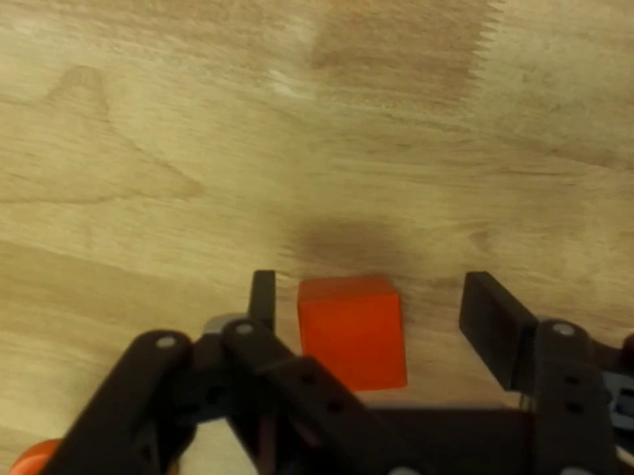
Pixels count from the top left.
[INFO] can see the red cube: Yes
[INFO] the surface at (579, 105) distance to camera: 17.5cm
[INFO] the surface at (160, 82) camera distance: 17.2cm
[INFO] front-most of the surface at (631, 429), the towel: No towel in view
